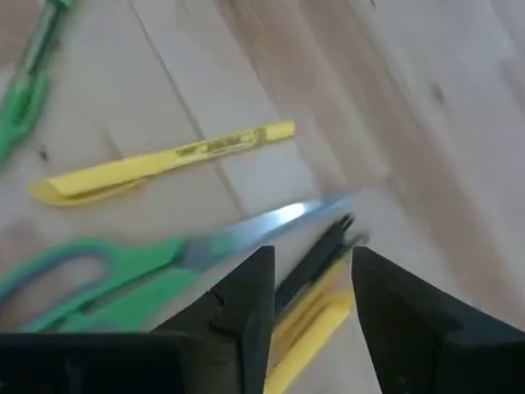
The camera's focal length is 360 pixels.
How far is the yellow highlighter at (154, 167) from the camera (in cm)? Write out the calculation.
Physical size ≈ 13.5 cm
Edge pixels: (35, 198), (293, 132)
Size in pixels = √((293 − 35)² + (198 − 132)²) = 266 px
Depth = focal length × physical size / size in pixels = 360 × 13.5 / 266 = 18.3 cm
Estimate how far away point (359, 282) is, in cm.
9.7
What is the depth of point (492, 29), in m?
0.246
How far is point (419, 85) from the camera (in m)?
0.228
